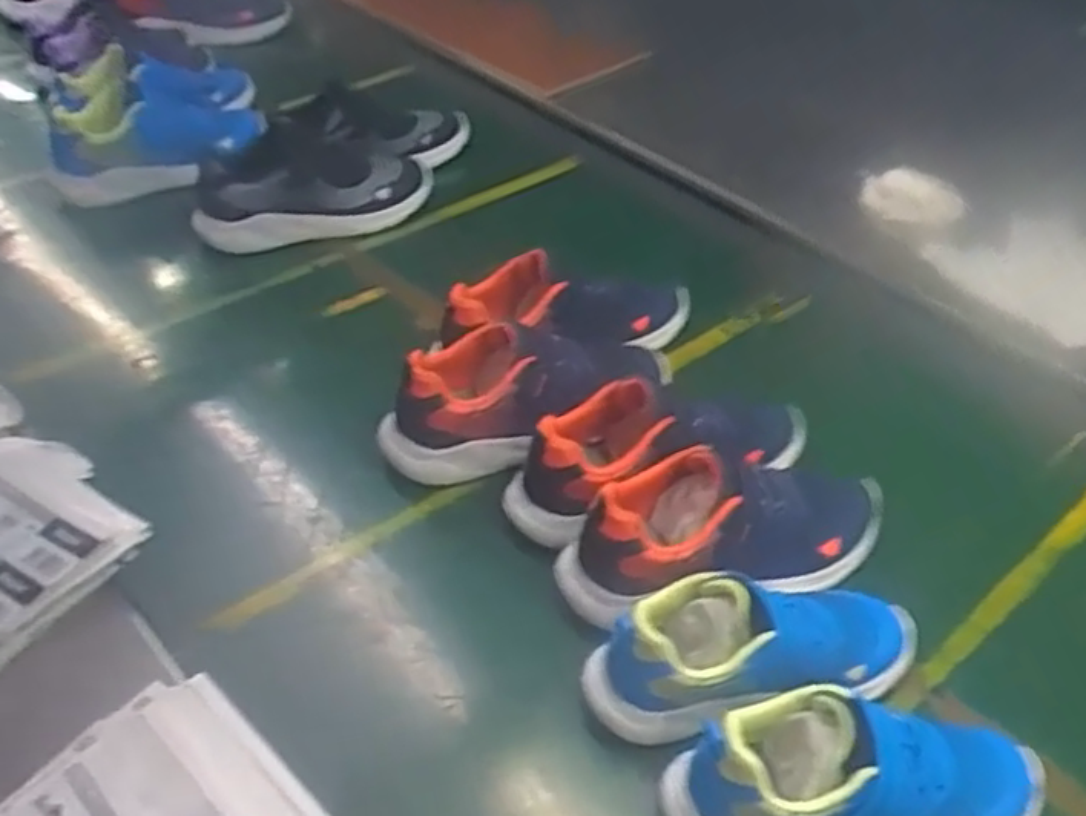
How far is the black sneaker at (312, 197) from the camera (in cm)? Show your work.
Edge pixels: (191, 215), (433, 174)
Actual span parallel to the image plane ≈ 27.0 cm
Span in the image = √((433 - 191)² + (215 - 174)²) = 245 px
Focal length ≈ 950 px
Distance = focal length · actual span / span in the image = 950 · 27.0 / 245 = 104.7 cm
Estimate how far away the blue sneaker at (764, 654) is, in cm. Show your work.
Edge pixels: (581, 688), (913, 618)
Actual span parallel to the image plane ≈ 22.0 cm
Span in the image = √((913 - 581)² + (688 - 618)²) = 339 px
Distance = focal length · actual span / span in the image = 950 · 22.0 / 339 = 61.7 cm
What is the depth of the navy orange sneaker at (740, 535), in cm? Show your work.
Edge pixels: (553, 566), (883, 506)
Actual span parallel to the image plane ≈ 24.3 cm
Span in the image = √((883 - 553)² + (566 - 506)²) = 335 px
Distance = focal length · actual span / span in the image = 950 · 24.3 / 335 = 68.9 cm
